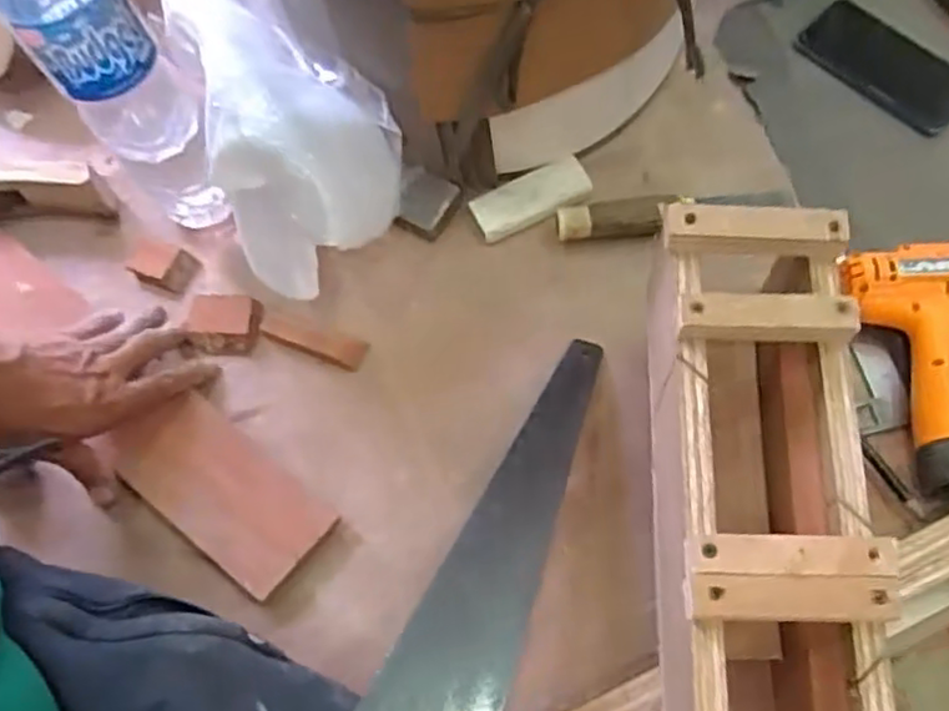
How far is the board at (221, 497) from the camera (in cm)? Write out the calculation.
Edge pixels: (139, 418), (302, 562)
True size ≈ 16.6 cm
Size in pixels = √((302 − 139)² + (562 − 418)²) = 217 px
Focal length ≈ 760 px
Distance from the camera = focal length × true size ÷ size in pixels = 760 × 16.6 ÷ 217 = 58.1 cm
